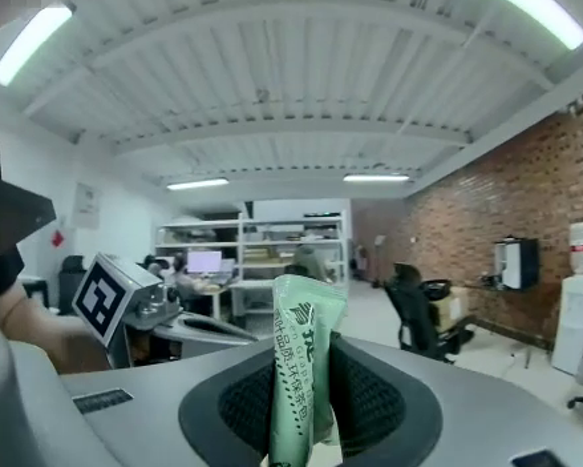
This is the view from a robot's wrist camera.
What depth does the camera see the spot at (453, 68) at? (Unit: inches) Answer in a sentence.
The spot at (453, 68) has a depth from the camera of 72.2 in.
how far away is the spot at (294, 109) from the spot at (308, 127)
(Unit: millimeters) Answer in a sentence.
The Euclidean distance from the spot at (308, 127) to the spot at (294, 109) measures 445 mm.
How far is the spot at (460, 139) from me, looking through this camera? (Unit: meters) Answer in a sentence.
The spot at (460, 139) appears at a camera distance of 3.223 m.
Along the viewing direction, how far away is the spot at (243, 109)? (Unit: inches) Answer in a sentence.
From where the picture was taken, the spot at (243, 109) is about 134.1 in away.
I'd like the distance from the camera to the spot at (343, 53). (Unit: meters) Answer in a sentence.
The camera sees the spot at (343, 53) at a depth of 2.123 m.
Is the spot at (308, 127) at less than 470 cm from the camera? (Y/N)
Y
